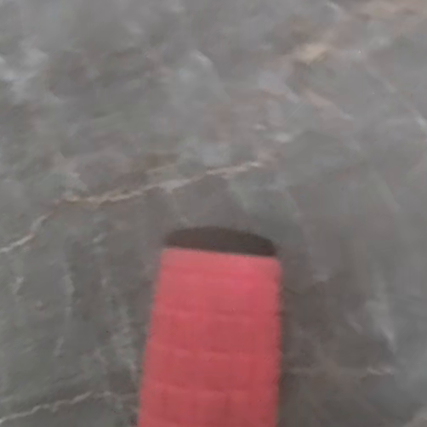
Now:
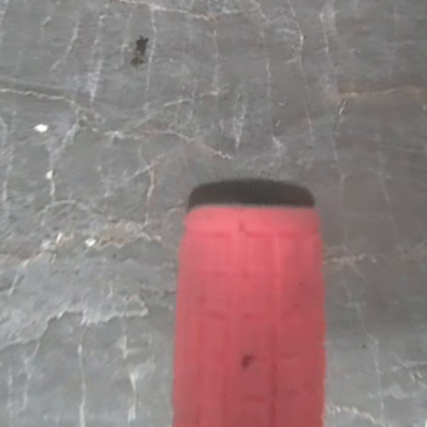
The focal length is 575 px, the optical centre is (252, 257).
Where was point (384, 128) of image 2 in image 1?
out of view
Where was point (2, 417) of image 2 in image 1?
out of view
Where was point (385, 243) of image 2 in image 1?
out of view
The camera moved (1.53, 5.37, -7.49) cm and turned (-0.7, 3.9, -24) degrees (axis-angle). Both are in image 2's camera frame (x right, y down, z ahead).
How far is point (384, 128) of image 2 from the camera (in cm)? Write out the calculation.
Match in image 1: out of view, so can't triangulate
Depth by eye ~ 17.9 cm
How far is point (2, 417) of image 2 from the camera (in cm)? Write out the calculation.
Match in image 1: out of view, so can't triangulate
Depth by eye ~ 17.3 cm
